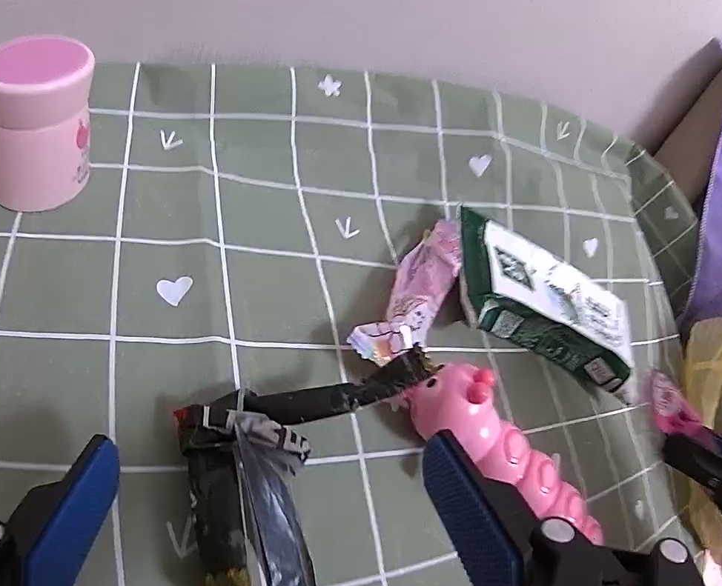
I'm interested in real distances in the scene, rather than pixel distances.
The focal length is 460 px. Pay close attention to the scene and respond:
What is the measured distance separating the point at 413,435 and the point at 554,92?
0.291m

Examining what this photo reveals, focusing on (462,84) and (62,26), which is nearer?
(62,26)

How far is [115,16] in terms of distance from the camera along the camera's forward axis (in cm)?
19.2

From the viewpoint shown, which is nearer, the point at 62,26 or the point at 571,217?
the point at 62,26

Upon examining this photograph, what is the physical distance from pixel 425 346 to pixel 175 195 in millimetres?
144

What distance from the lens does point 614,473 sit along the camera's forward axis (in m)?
0.255

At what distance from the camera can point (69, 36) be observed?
0.189 metres

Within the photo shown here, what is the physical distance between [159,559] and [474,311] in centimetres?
18.7

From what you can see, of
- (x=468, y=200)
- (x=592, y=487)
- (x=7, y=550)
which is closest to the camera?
(x=7, y=550)

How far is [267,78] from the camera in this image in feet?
0.811

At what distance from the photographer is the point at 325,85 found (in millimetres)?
261

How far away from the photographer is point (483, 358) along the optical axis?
243 millimetres

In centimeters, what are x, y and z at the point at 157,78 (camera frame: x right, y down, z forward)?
(-11.2, -12.9, 22.6)

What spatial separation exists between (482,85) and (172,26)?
0.213 meters

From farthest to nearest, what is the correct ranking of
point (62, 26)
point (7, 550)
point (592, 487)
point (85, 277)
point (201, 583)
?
point (592, 487) > point (62, 26) > point (85, 277) > point (201, 583) > point (7, 550)

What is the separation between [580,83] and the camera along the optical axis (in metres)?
0.316

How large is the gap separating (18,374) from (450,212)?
0.823ft

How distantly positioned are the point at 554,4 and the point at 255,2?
202mm

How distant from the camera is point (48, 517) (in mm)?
62

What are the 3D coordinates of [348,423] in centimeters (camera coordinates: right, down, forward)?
(-0.4, 5.2, 17.9)

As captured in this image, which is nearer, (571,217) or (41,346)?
(41,346)

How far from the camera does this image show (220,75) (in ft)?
0.777

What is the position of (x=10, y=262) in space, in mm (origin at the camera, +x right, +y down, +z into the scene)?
(-138, -15, 142)
